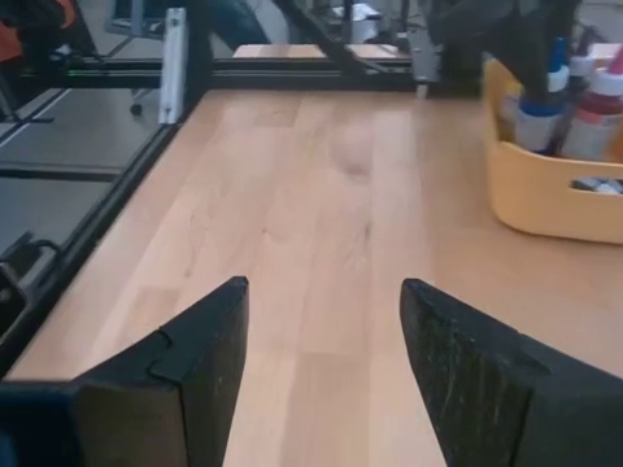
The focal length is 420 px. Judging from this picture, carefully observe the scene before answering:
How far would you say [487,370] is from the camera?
70 mm

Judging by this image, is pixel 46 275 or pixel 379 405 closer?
pixel 379 405

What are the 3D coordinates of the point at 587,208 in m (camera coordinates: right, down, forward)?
(0.204, -0.019, 0.322)

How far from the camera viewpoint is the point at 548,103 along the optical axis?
0.374 meters

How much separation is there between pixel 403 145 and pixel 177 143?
10.03 inches

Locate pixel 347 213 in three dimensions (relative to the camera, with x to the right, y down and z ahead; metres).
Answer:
(0.031, -0.018, 0.378)

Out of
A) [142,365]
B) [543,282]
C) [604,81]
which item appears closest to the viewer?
[142,365]

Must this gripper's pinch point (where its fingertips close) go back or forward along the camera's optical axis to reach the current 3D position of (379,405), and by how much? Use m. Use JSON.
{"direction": "forward", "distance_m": 0.135}

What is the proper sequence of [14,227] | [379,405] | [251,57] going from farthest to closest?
[14,227] → [251,57] → [379,405]

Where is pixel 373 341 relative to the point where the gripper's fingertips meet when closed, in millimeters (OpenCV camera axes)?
(35, 52, 167)

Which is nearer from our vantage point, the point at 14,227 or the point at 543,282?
the point at 543,282

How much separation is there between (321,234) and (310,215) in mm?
26

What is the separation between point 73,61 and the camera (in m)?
0.610

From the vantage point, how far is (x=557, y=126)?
38.9 centimetres

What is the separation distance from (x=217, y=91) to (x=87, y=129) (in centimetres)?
197.0

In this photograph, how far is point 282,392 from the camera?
25.0 centimetres

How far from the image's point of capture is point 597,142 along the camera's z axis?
14.81 inches

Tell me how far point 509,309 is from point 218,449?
26.5 centimetres

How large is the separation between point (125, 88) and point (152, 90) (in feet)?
0.142

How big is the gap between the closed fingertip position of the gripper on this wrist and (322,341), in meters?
0.175

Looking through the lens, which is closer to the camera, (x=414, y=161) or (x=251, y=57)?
(x=414, y=161)

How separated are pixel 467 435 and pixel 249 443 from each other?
0.180 m

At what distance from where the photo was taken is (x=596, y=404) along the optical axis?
5.0 centimetres

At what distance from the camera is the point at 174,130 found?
0.509 m

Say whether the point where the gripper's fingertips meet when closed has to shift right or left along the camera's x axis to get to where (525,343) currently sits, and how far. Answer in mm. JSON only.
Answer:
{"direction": "right", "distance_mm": 32}

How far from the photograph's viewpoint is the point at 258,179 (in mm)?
420

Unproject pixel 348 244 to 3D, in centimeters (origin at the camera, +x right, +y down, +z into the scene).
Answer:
(3.0, 0.9, 34.7)
